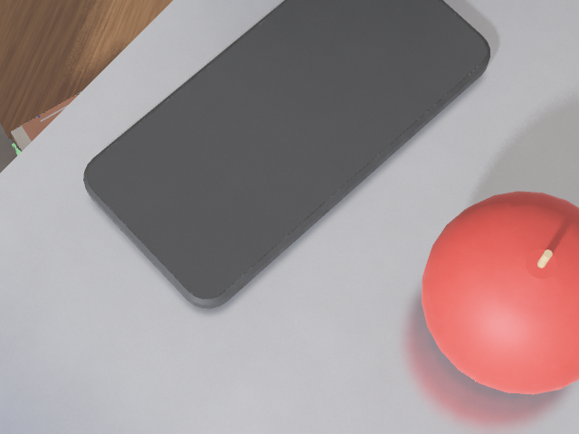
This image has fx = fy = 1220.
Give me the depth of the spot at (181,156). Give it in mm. 439 millimetres.
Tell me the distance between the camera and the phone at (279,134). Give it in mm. 442 millimetres.
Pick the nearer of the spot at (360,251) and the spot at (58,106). The spot at (360,251).
